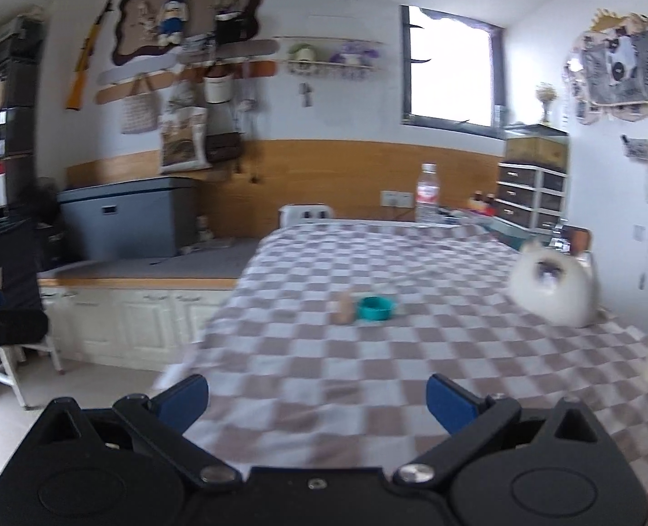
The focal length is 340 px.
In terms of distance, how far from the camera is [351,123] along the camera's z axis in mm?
1662

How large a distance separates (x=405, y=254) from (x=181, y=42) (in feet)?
5.670

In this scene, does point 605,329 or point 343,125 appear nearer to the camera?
point 605,329

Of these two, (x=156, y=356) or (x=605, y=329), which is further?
(x=156, y=356)

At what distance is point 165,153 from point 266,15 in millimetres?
942

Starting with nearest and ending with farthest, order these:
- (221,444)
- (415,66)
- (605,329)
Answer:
1. (221,444)
2. (605,329)
3. (415,66)

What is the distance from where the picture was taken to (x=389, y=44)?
1.540 m

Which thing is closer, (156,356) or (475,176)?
(156,356)

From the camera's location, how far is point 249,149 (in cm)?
168.5

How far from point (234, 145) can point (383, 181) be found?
79.0 centimetres

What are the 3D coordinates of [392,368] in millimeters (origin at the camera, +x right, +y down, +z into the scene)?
(70, 106, 324)

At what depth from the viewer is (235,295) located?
0.508m

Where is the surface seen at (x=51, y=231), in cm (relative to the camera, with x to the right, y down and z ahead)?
(-138.5, -19.9, 131.4)

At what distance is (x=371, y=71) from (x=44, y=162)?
1973 mm

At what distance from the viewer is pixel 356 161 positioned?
5.617 feet

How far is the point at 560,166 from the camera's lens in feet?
3.851

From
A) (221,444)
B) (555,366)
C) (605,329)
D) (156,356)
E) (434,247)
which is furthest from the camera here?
(156,356)

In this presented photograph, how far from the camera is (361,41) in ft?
4.952

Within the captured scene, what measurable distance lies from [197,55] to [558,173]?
6.108ft

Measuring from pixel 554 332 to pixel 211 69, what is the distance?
1849 millimetres

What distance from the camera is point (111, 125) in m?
1.620

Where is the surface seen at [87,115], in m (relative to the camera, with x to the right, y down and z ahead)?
(-1.458, -0.969, 1.591)

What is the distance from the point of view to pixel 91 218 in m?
1.406
